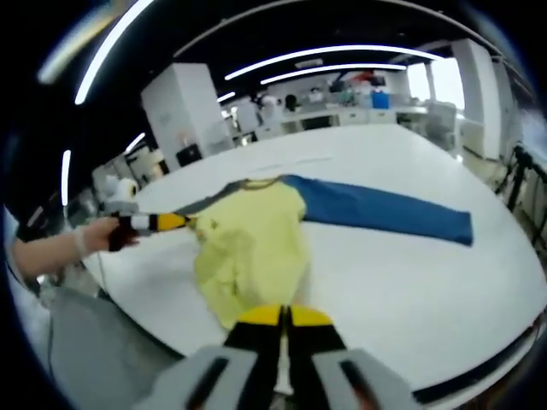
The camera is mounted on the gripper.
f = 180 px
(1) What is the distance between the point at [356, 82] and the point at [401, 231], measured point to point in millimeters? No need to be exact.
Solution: 6784
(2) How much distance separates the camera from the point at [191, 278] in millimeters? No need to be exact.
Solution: 263
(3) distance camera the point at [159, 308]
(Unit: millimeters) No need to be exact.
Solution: 221
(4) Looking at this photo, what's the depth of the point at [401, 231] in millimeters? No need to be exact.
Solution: 226
